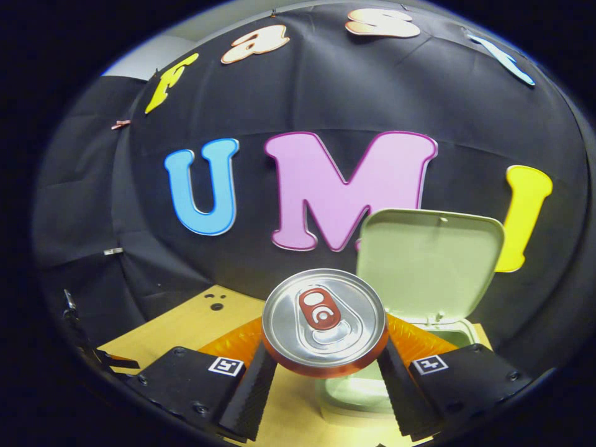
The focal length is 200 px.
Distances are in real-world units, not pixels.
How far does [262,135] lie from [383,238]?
36.3cm

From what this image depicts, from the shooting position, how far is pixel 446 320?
0.196 metres

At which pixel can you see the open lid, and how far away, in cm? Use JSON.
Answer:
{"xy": [428, 264], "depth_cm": 19.8}

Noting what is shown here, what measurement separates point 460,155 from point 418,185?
11.6 cm

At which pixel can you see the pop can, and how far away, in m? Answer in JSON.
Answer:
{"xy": [325, 318], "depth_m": 0.074}

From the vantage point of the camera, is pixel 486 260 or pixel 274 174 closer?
pixel 486 260

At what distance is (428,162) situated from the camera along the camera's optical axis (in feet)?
0.960

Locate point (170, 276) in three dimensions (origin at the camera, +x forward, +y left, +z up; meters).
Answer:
(0.789, 0.627, -0.277)

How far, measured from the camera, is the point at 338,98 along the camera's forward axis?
1.042 ft

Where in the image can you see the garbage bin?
[362, 388]

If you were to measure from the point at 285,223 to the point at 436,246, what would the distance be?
1.095 feet

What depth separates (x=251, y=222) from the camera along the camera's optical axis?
1.661ft

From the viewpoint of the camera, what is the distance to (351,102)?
311 millimetres

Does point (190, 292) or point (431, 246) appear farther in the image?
point (190, 292)

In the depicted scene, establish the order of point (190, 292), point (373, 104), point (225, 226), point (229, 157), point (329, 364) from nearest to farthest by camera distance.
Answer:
1. point (329, 364)
2. point (373, 104)
3. point (229, 157)
4. point (225, 226)
5. point (190, 292)

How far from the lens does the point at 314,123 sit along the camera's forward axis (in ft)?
1.170

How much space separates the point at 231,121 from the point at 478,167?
0.565m

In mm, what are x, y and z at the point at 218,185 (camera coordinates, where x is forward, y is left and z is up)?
(497, 213, 113)

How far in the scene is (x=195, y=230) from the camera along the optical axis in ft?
1.948

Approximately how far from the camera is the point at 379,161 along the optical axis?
0.331m
